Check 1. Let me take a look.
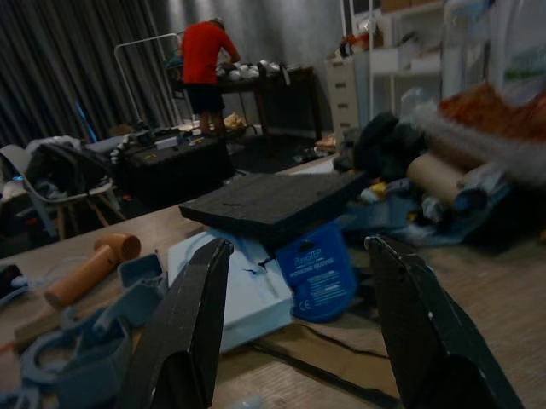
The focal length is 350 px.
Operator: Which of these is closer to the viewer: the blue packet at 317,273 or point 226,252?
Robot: point 226,252
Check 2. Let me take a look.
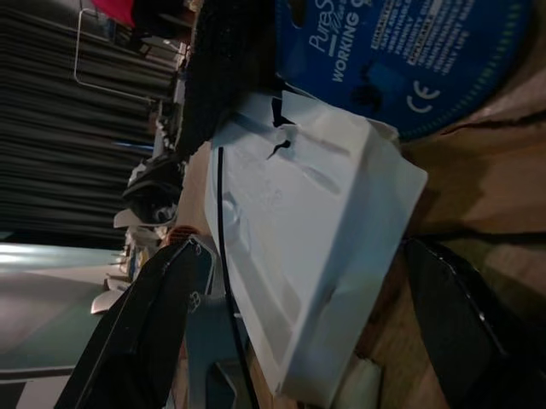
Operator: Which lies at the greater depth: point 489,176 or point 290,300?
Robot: point 290,300
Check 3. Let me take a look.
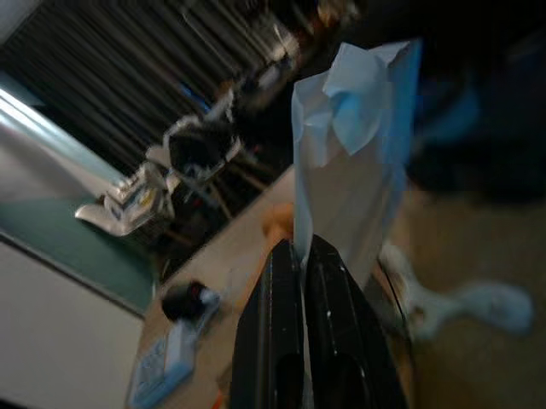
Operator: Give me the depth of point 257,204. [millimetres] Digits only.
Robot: 752
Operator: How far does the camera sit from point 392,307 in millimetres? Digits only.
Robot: 291
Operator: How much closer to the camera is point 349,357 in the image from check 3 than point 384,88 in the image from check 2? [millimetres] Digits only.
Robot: 59
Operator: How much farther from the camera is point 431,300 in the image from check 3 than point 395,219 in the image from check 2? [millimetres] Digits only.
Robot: 171
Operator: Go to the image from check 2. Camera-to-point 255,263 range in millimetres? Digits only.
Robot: 175
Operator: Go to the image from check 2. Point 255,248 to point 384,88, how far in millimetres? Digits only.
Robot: 96
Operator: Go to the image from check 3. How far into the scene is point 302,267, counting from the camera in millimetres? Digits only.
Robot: 92
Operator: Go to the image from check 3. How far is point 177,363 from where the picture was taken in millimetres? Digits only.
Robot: 434
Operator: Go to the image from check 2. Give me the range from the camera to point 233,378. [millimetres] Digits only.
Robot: 186
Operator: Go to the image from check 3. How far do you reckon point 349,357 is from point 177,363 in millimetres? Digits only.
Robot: 432
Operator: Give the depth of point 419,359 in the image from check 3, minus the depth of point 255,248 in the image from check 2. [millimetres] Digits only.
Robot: 73
